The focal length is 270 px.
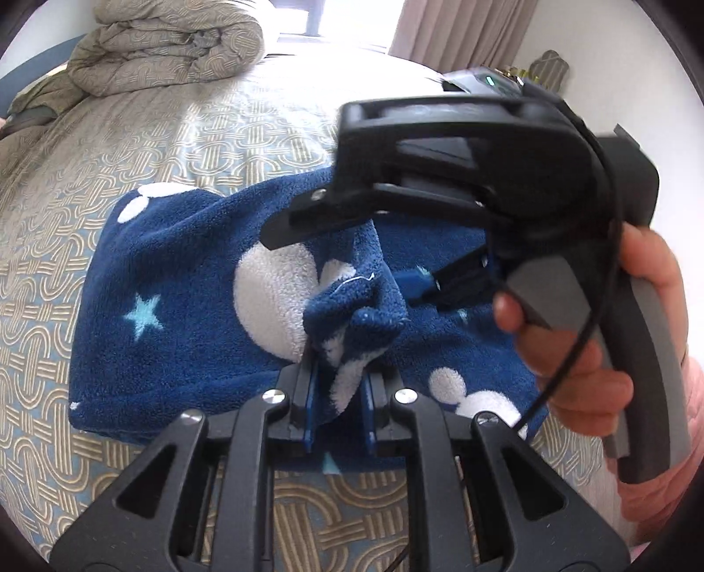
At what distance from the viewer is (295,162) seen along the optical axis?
32.1 cm

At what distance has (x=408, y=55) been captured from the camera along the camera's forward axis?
1.610 metres

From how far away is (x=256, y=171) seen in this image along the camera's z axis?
0.302 m

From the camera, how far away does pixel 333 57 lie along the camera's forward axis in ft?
2.346

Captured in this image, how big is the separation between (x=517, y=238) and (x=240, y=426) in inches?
4.08

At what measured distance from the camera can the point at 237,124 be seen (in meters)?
0.366

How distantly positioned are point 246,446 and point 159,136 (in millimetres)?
492

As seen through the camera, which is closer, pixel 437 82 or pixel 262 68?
pixel 262 68

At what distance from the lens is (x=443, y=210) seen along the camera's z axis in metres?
0.085

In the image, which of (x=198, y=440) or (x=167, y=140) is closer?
(x=198, y=440)

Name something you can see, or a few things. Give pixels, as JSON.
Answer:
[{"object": "blue fleece pants", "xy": [185, 282]}, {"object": "bed", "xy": [88, 145]}]

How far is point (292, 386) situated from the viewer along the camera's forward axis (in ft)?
0.307

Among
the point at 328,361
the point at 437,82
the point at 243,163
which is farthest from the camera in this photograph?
the point at 437,82

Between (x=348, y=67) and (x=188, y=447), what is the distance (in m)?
0.939

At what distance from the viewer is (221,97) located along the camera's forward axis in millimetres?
426

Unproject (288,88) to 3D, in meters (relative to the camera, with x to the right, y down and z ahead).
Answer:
(-0.124, -0.425, 0.475)

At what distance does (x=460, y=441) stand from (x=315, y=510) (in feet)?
0.457

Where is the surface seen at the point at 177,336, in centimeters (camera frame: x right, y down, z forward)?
(-11.9, 3.9, 16.4)
